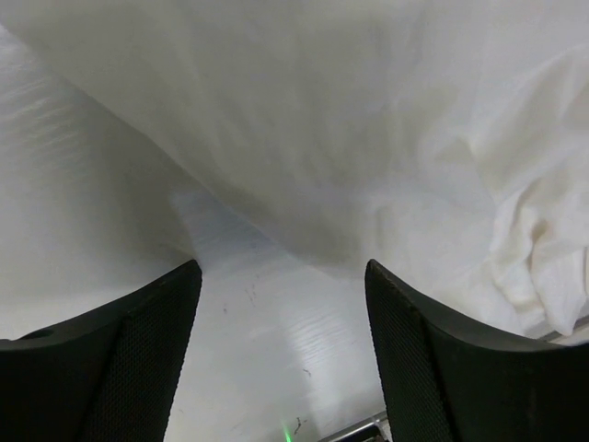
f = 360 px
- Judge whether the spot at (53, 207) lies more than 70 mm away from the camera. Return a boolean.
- True
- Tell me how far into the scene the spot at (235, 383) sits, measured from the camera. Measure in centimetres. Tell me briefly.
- The spot at (235, 383) lies at roughly 22.7 cm from the camera.
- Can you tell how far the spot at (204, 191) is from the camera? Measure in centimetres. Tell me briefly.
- The spot at (204, 191) has a depth from the camera of 12.5 cm.
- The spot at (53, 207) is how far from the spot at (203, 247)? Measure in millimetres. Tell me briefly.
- The spot at (53, 207) lies at a distance from the spot at (203, 247) of about 52 mm.
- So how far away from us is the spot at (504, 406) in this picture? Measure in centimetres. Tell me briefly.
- The camera sees the spot at (504, 406) at a depth of 5.5 cm.
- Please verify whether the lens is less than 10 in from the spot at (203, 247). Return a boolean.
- True
